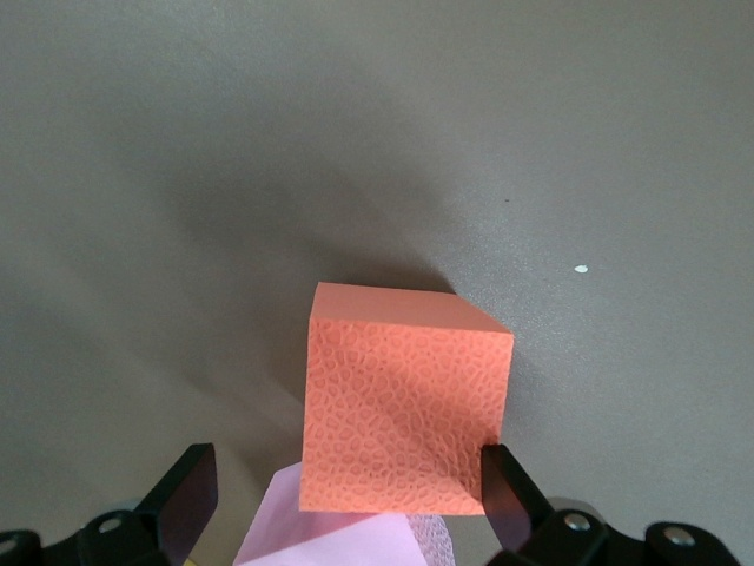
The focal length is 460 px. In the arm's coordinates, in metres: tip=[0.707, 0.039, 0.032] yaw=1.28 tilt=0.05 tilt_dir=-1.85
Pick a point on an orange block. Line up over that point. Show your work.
Orange block: pixel (407, 402)
Spot straight below the gripper: (349, 450)
Gap right in the image ≈ 0.021 m
Gap up in the image ≈ 0.028 m
Image right, in the arm's axes = (cos(yaw), sin(yaw)) = (cos(1.28), sin(1.28)) = (0.287, 0.958)
Image up, in the arm's axes = (-sin(yaw), cos(yaw)) = (-0.958, 0.287)
Move = gap right * image right + gap up * image up = 0.021 * (0.287, 0.958) + 0.028 * (-0.958, 0.287) = (-0.021, 0.028) m
Target = tip + move = (0.707, 0.039) + (-0.021, 0.028) = (0.686, 0.067) m
Length of the move = sqrt((-0.021)^2 + 0.028^2) = 0.035 m
Lined up to begin with (within 0.02 m)? 0.035 >= 0.02, so no
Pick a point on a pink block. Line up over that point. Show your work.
Pink block: pixel (336, 546)
Spot straight below the gripper: (349, 450)
Gap right in the image ≈ -0.002 m
Gap up in the image ≈ -0.019 m
Image right, in the arm's axes = (cos(yaw), sin(yaw)) = (cos(1.28), sin(1.28)) = (0.287, 0.958)
Image up, in the arm's axes = (-sin(yaw), cos(yaw)) = (-0.958, 0.287)
Move = gap right * image right + gap up * image up = -0.002 * (0.287, 0.958) + (-0.019) * (-0.958, 0.287) = (0.018, -0.007) m
Target = tip + move = (0.707, 0.039) + (0.018, -0.007) = (0.725, 0.032) m
Length of the move = sqrt(0.018^2 + (-0.007)^2) = 0.019 m
Lined up to begin with (within 0.02 m)? 0.019 < 0.02, so yes
